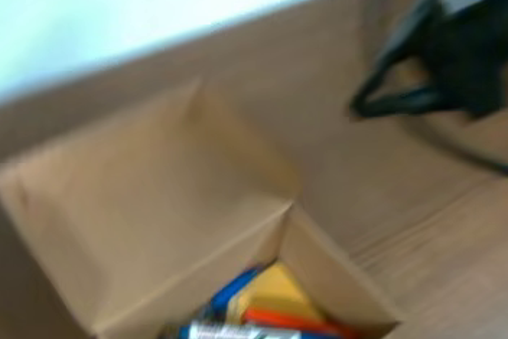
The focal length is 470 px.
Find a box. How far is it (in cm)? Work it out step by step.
Position in the image: (149, 202)
Edge pixels: (94, 336), (295, 198)
Apparent size = sqrt((295 - 94)**2 + (336 - 198)**2) = 244 px
Actual size ~ 19.6 cm
Depth = focal length * actual size / apparent size = 470 * 19.6 / 244 = 37.8 cm
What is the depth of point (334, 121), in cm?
60.4
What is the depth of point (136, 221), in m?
0.38
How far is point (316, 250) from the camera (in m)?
0.40
